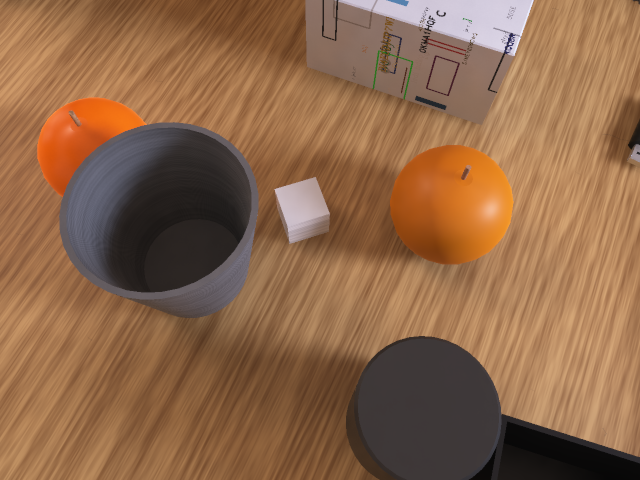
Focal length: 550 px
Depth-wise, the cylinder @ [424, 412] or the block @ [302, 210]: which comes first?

the cylinder

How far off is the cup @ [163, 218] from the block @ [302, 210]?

7.9cm

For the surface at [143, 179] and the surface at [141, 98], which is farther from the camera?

the surface at [141, 98]

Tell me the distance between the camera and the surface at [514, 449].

27.5cm

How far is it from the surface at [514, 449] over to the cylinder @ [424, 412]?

8.7cm

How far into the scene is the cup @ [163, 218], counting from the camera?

31.2cm

